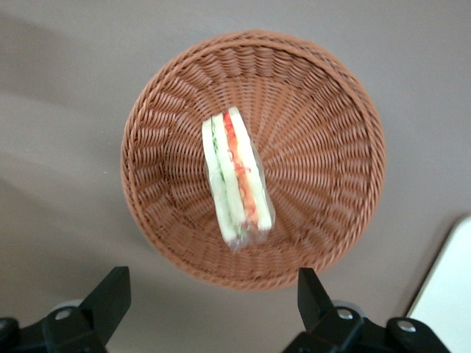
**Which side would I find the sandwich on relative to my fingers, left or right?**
Right, I think.

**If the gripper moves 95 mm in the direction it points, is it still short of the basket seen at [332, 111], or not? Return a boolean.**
true

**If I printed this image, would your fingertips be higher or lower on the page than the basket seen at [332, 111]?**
The fingertips are lower in the image.

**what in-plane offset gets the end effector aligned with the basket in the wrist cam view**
Move 122 mm right and 103 mm up to align with the basket.

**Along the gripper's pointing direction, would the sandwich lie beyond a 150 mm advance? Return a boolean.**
false

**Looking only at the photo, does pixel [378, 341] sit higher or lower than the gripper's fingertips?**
In the photo, pixel [378, 341] appears lower than the gripper's fingertips.

